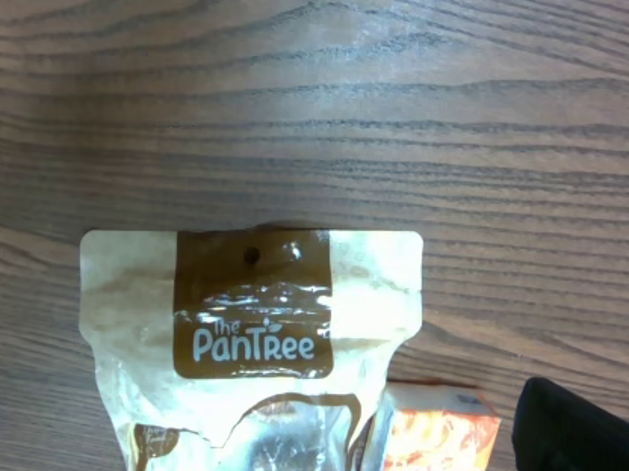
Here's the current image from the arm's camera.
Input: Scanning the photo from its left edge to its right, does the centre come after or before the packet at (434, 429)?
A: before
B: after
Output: A
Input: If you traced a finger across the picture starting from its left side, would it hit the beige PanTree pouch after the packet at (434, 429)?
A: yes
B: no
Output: B
